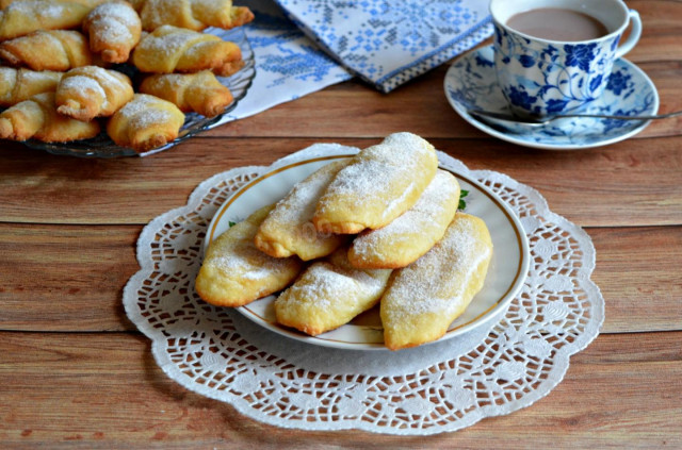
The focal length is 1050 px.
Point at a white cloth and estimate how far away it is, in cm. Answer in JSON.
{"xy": [366, 375], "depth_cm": 60.8}
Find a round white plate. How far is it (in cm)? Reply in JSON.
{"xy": [371, 323], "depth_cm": 60.9}
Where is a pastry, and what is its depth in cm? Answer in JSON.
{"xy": [436, 285], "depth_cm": 59.8}
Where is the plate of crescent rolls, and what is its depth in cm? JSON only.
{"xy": [364, 250], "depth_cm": 59.7}
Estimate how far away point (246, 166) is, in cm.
77.7
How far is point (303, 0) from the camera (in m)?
0.943
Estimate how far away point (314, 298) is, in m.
0.590
